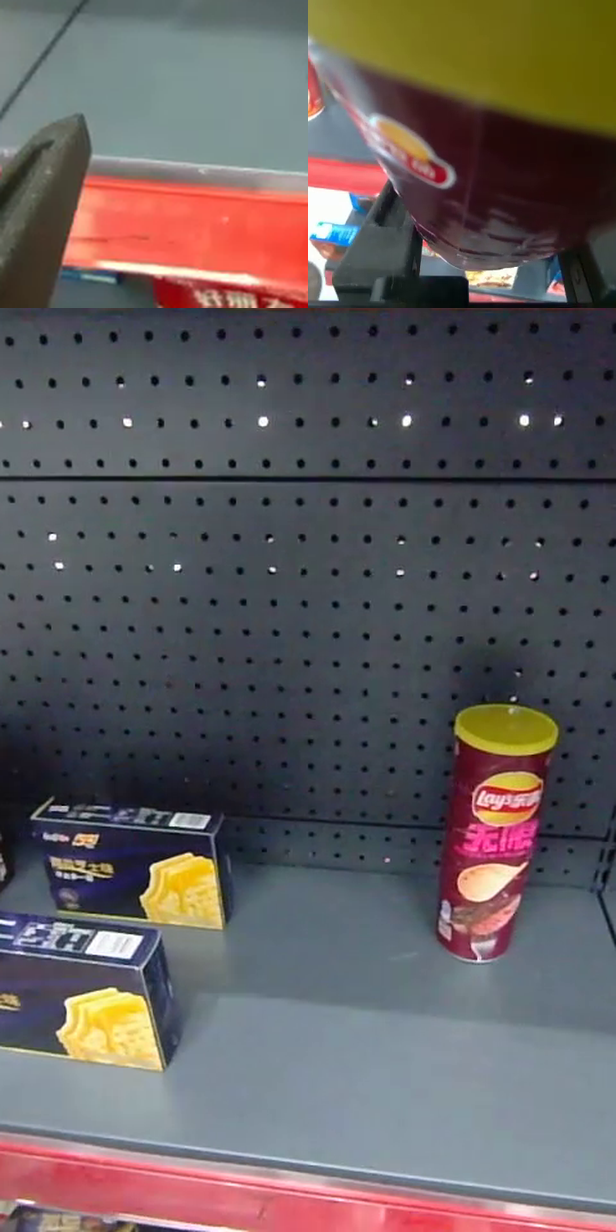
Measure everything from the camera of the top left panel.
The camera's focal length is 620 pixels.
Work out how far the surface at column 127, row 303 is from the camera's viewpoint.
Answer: Roughly 68.8cm from the viewpoint.
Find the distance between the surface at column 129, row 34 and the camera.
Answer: The depth is 35.6cm.
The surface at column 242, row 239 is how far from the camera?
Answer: The camera is 25.9cm from the surface at column 242, row 239.
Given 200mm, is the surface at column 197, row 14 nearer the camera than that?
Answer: no
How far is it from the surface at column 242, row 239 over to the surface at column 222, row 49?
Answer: ~11.7cm
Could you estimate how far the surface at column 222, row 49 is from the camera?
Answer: Around 33.2cm.
